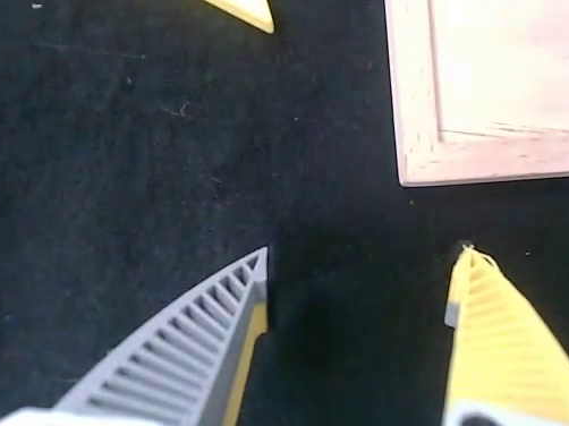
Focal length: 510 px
Query: The tray located at <416, 88> is how far from pixel <357, 9>? Round it. Reply in plain English.
Result: approx 3 cm
Query: What is the depth value of the tray located at <416, 88>? Round it. Reply in plain English.
Result: Roughly 14 cm.
Query: how far pixel <181, 288> from pixel <434, 405>
Round it. Reply in plain English.
Result: My estimate is 7 cm.
